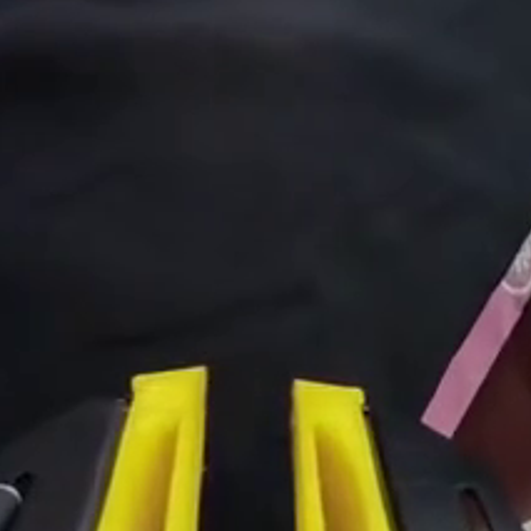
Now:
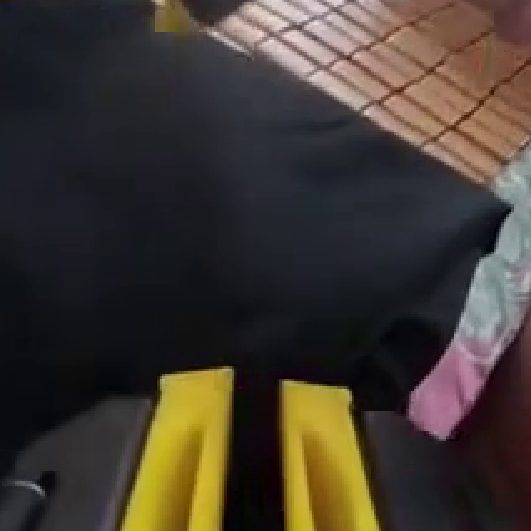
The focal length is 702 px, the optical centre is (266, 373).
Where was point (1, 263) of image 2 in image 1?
out of view
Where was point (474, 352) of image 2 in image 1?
[514, 287]
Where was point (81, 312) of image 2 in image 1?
[56, 275]
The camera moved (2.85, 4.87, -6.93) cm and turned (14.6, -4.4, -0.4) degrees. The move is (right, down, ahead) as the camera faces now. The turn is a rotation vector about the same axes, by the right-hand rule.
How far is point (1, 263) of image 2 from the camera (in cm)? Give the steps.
Same point in image 1: out of view, so can't triangulate
Depth by eye ≈ 28.8 cm
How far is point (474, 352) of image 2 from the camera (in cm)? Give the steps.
Same point in image 1: (514, 287)
Lens distortion: too large to triangulate
Depth by eye ≈ 36.2 cm
